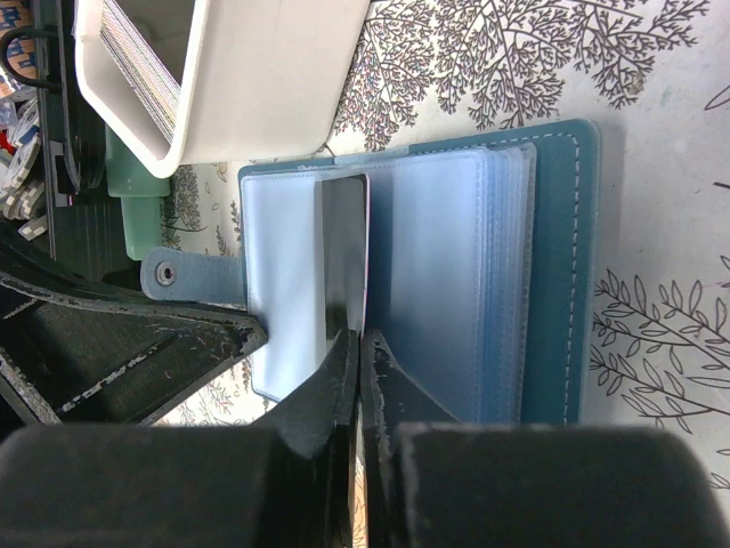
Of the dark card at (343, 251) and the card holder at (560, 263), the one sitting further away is the dark card.
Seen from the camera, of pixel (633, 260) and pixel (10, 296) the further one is pixel (10, 296).
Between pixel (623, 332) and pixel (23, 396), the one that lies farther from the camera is pixel (23, 396).
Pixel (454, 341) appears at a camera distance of 13 cm.
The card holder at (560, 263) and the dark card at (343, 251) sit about 7 cm from each other.
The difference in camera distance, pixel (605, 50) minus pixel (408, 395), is 2 cm.
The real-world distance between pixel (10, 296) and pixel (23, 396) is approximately 4 cm.
